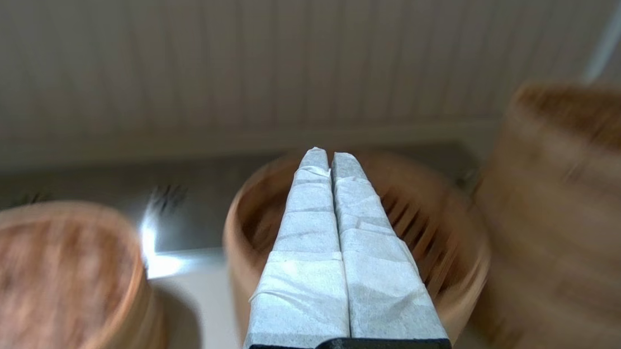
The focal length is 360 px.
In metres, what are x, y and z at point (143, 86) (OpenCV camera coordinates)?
(-0.299, -0.157, 0.637)

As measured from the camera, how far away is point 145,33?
587 mm

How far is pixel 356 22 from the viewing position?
645mm

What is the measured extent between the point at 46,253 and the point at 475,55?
2.574 feet

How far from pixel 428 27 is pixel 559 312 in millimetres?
509

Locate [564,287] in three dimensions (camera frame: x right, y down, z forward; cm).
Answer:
(26.2, 11.7, 38.0)

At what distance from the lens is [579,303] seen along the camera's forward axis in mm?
378

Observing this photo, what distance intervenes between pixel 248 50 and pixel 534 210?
1.630 feet

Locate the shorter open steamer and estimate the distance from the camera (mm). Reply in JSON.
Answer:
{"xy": [431, 242], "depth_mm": 419}

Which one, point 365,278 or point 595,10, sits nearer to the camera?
point 365,278

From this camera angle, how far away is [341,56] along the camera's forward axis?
26.69 inches

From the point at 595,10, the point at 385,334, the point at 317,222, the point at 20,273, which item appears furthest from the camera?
the point at 595,10

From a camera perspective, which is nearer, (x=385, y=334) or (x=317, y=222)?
(x=385, y=334)

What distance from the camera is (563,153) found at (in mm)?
344

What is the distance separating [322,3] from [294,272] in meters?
0.62

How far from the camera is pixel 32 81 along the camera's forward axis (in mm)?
594

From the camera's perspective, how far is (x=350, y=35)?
25.85 inches

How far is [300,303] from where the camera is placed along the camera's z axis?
0.241ft
